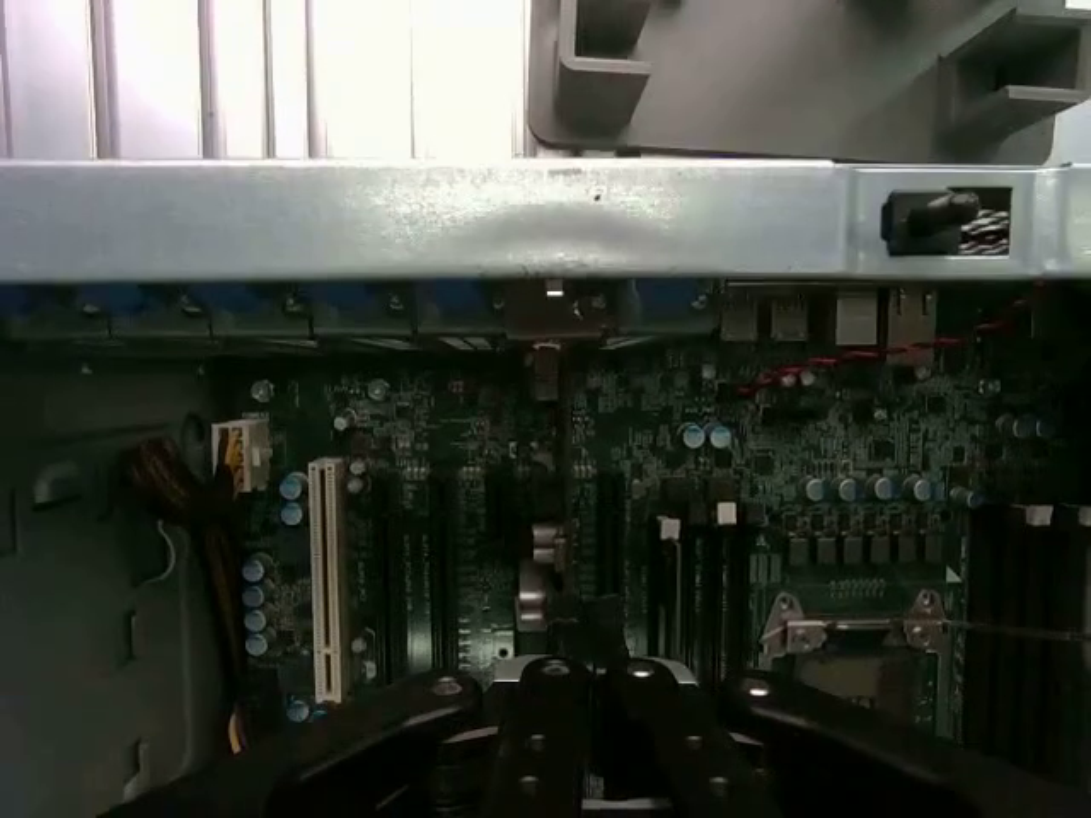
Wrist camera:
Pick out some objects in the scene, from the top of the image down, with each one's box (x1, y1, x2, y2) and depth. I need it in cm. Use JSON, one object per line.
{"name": "gray plastic panel", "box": [528, 0, 1088, 164], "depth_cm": 25.9}
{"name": "red wire", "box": [738, 297, 1031, 397], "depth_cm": 25.0}
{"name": "green motherboard", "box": [218, 339, 1055, 738], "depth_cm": 25.1}
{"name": "gray plastic panel", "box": [0, 358, 225, 818], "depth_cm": 17.9}
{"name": "black cable bundle", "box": [119, 436, 245, 702], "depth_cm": 17.6}

